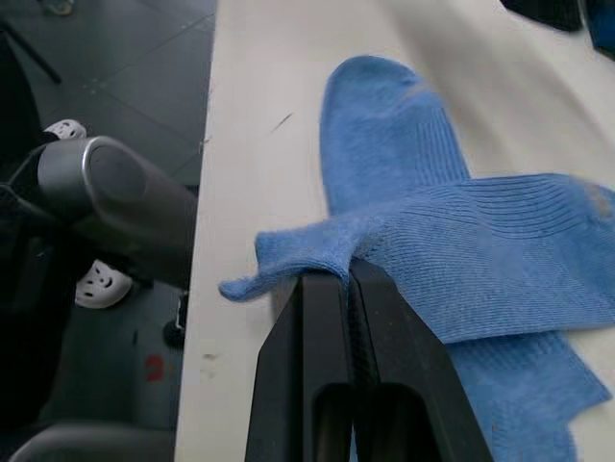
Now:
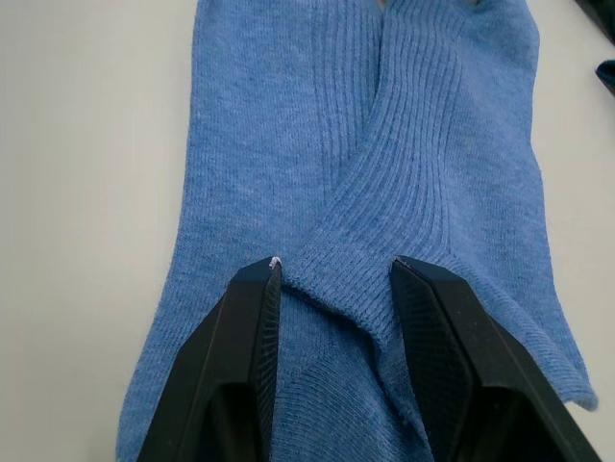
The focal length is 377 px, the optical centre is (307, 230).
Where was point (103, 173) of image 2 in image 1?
hidden
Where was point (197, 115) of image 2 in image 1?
[330, 204]
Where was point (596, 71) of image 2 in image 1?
out of view
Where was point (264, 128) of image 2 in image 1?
[374, 205]
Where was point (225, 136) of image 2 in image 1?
[350, 214]
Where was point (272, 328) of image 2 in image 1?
on the gripper
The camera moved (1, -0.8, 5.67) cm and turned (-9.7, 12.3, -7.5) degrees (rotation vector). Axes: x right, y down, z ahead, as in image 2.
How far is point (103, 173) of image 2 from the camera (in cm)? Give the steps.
Same point in image 1: hidden, so can't triangulate
Depth by eye: about 10.1 cm
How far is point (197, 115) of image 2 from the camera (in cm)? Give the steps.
Same point in image 1: (330, 204)
Lens distortion: small
Corrected for the turn = (330, 204) rotated by (9.7, -12.3, 7.5) degrees = (256, 136)
Parallax in x = 256 - 197 = 59 px
Pixels from centre = 256 - 307 = -51 px
Depth = (focal length * move right - pixels from centre * move ahead) / parallax = (377 * 1 - (-51) * 5.67) / 59 = (377 - (-289.17)) / 59 = 666.17 / 59 = 11.3 cm
